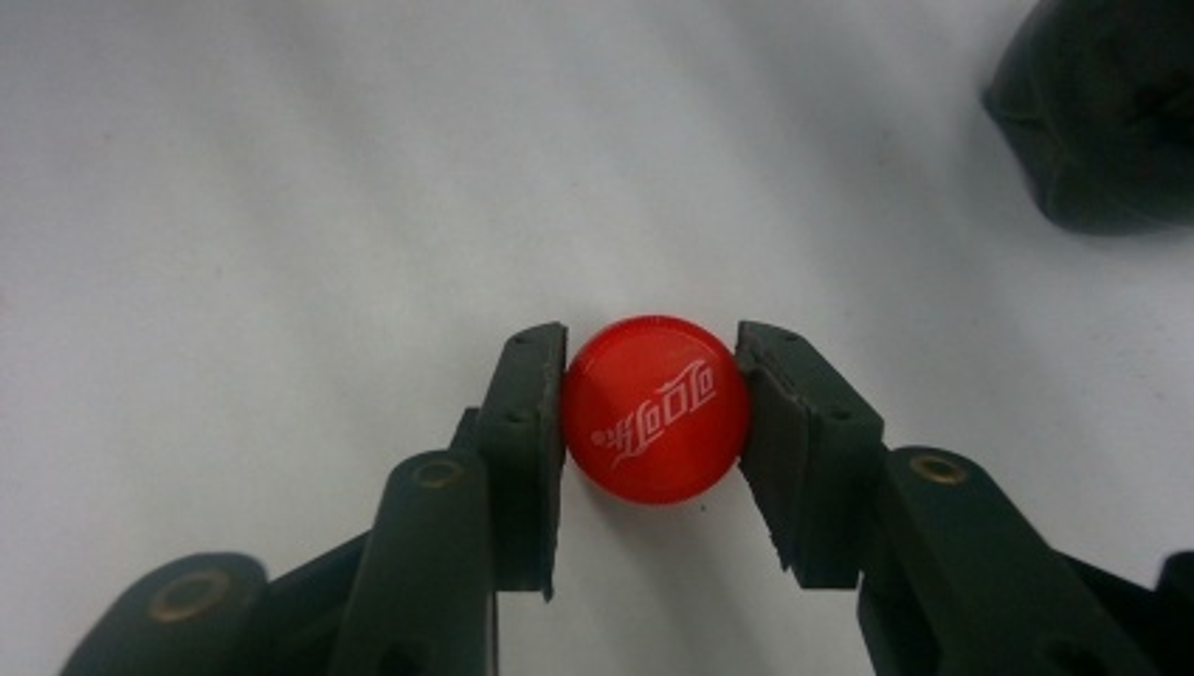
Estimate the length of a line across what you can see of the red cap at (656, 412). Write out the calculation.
Actual size ≈ 2.7 cm
Opposite edges: (656, 316), (656, 502)
Apparent size = 502 - 316 = 186 px
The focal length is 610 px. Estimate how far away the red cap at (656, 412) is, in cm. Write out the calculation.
Depth = focal length * actual size / apparent size = 610 * 2.7 / 186 = 8.9 cm
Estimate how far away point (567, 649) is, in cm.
11.2
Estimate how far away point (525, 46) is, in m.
0.130
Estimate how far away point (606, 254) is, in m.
0.123
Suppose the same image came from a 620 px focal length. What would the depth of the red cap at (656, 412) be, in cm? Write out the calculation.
Depth = focal length * actual size / apparent size = 620 * 2.7 / 186 = 9.0 cm
